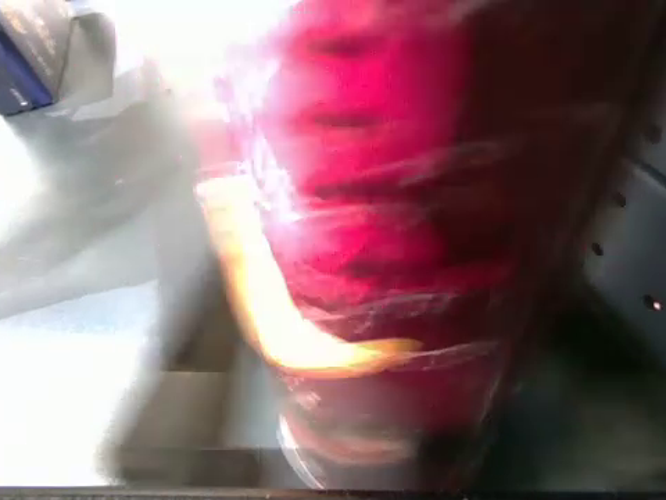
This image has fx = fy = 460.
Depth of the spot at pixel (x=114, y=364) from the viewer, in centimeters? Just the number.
18
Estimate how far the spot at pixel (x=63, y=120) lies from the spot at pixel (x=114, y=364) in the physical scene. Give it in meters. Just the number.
0.19
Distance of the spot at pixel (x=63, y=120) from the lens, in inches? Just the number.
12
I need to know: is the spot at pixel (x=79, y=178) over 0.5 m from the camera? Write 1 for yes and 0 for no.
0
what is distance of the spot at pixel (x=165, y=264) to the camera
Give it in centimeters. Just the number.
21
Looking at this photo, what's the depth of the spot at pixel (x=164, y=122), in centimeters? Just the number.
28
